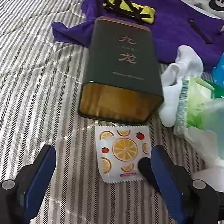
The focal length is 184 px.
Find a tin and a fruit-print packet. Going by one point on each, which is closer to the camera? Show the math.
Tin: at (121, 70), depth: about 17.1 cm
Fruit-print packet: at (123, 152), depth: about 19.3 cm
Comparison: 17.1 < 19.3
Answer: tin
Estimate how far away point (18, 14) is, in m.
0.301
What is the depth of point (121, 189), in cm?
17.0
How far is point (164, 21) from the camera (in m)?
0.374
